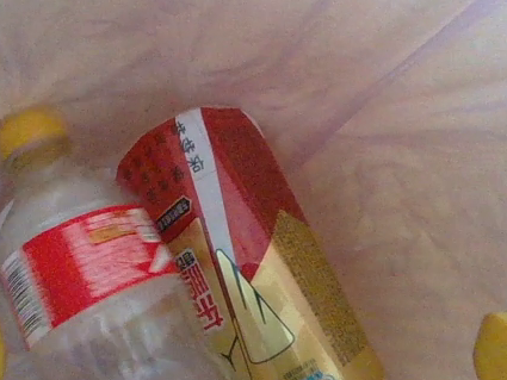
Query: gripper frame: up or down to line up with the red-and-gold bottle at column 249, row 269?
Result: Down.
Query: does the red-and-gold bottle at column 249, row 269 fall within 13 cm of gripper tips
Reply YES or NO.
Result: YES.
